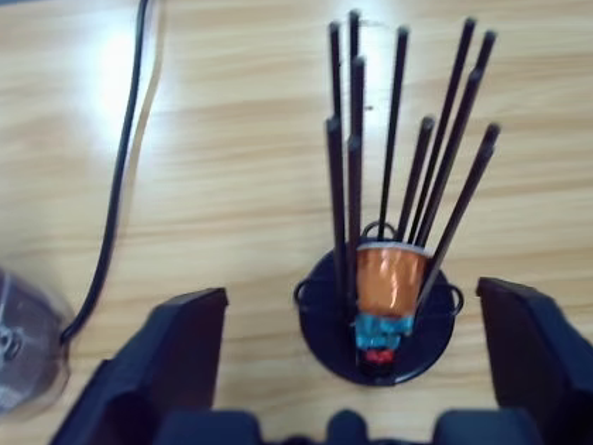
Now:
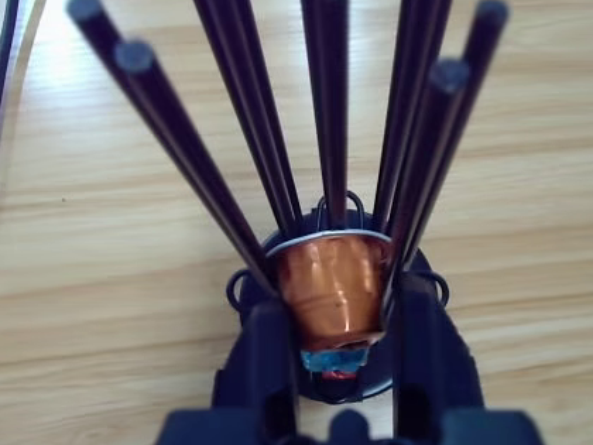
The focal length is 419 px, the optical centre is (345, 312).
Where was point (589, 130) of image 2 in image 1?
[585, 173]
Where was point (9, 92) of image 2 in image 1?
[131, 151]
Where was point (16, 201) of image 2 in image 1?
[134, 231]
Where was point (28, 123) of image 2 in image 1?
[144, 174]
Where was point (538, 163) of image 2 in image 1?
[541, 200]
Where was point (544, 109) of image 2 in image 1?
[546, 157]
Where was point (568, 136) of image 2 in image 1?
[567, 178]
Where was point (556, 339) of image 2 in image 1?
hidden
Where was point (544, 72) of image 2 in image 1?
[546, 128]
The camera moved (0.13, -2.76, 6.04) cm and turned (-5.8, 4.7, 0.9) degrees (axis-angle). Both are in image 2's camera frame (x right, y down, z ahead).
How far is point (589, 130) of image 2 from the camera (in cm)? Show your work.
In image 1: (585, 173)
Lens distortion: small
Without the rotation = (585, 173) rotated by (5.8, -4.7, -0.9) degrees = (547, 128)
Shift in x = 547 − 589 = -42 px
Pixels from centre = 547 − 345 = 202 px
Depth = (focal length × move right − pixels from centre × move ahead) / shift = (419 × 0.13 − 202 × 6.04) / (-42) = (54.47 − 1220.08) / (-42) = -1165.61 / (-42) = 27.8 cm
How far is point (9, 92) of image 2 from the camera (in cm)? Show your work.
In image 1: (131, 151)
Lens distortion: too large to triangulate
Depth by eye ≈ 25.6 cm
